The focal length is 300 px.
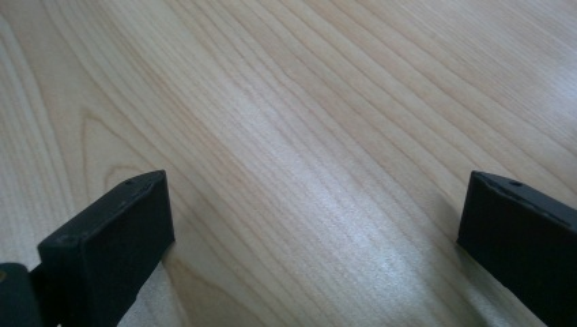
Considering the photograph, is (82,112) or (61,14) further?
(61,14)

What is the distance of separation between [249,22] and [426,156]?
0.099m

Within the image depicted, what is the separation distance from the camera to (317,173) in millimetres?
106

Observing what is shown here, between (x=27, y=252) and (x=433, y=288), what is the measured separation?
12.8 centimetres

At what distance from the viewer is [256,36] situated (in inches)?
5.34

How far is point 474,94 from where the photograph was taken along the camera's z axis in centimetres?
12.1

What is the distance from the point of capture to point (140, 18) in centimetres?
14.1

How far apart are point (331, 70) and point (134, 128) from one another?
0.084 meters

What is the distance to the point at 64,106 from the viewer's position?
0.391 ft

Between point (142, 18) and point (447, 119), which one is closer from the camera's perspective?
point (447, 119)

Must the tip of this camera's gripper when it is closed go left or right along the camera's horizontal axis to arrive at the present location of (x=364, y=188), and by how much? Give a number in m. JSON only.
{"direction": "right", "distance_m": 0.018}

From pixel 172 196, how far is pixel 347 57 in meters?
0.092

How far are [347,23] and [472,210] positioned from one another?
0.332 ft

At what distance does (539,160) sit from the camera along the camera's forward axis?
108 mm

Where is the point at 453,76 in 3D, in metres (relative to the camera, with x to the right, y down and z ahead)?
(0.071, -0.037, 0.125)

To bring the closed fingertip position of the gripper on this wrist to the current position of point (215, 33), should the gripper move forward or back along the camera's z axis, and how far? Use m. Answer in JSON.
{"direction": "forward", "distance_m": 0.024}

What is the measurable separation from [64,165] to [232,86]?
0.226ft

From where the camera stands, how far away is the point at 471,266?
92mm

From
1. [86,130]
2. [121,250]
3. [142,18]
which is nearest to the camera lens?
[121,250]

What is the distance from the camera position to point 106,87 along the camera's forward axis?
123 millimetres

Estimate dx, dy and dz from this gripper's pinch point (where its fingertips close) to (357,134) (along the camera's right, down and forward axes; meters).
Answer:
(0.018, -0.018, 0.001)

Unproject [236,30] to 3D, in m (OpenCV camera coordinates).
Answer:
(-0.024, -0.062, 0.138)

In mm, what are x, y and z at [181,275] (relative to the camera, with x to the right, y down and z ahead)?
(-33, 35, 91)

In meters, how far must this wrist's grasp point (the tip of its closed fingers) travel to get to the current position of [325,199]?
0.013

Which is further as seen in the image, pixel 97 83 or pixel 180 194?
pixel 97 83

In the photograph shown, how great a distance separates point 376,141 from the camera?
11.2 cm

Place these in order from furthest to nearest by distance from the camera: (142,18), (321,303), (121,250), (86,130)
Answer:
(142,18) > (86,130) > (321,303) > (121,250)
